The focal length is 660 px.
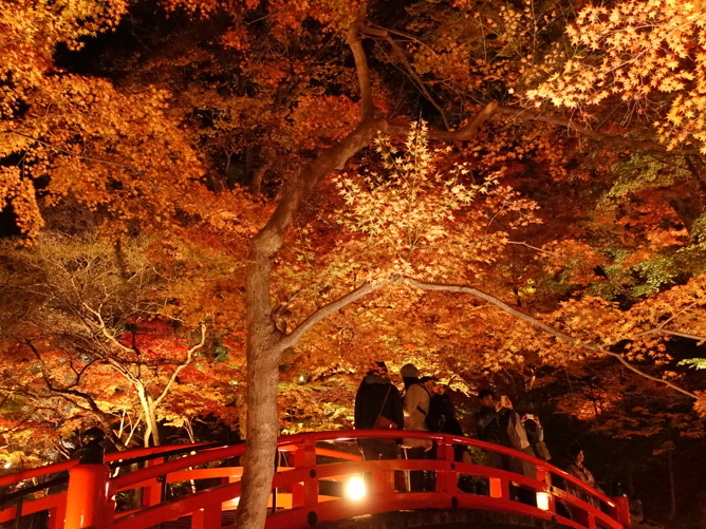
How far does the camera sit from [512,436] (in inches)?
424

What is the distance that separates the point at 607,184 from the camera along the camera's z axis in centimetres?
1761

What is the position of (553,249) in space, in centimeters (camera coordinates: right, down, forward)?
(526, -40, 1797)

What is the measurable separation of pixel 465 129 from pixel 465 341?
572cm

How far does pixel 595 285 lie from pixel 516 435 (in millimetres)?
9686

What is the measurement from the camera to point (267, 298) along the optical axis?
23.3ft

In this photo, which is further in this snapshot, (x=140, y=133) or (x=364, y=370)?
(x=364, y=370)

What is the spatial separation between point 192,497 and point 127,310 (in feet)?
35.2

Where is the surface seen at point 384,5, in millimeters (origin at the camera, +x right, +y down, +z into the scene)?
(900, -7637, 19547)

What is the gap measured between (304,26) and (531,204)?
7.91 meters

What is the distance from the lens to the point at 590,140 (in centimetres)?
1577

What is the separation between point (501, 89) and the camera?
15.8m

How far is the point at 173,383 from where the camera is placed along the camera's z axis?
1514cm

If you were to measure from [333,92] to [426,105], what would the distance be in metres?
3.73

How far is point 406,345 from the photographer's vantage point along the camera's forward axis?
14.0 meters

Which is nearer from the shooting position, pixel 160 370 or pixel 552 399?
pixel 160 370

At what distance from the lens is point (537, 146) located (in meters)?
19.2

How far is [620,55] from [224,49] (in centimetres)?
1085

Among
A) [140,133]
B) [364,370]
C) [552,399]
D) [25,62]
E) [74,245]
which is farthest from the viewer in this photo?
[552,399]

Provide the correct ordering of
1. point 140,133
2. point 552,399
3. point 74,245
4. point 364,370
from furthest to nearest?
point 552,399 > point 74,245 > point 364,370 > point 140,133

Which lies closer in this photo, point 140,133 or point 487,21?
point 140,133

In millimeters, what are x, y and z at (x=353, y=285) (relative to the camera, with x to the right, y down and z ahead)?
(-4, 356, 11365)

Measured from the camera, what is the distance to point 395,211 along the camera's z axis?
33.7ft
